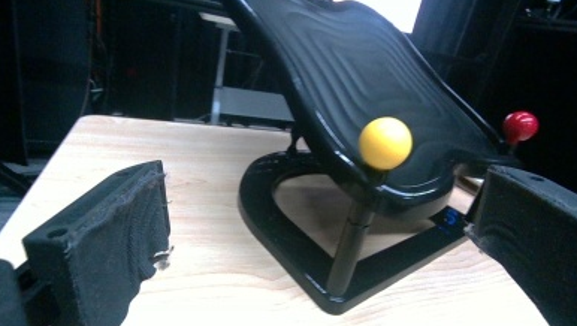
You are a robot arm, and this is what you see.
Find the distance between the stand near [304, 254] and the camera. 28.2 cm
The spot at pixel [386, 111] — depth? 29.8 cm
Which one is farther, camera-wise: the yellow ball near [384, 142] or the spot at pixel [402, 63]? the spot at pixel [402, 63]
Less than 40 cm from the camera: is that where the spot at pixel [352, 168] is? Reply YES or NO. YES
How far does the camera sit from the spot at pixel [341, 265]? 23.7 cm
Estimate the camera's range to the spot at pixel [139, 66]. 174.1 cm
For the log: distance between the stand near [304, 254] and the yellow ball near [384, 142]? 13.8 cm
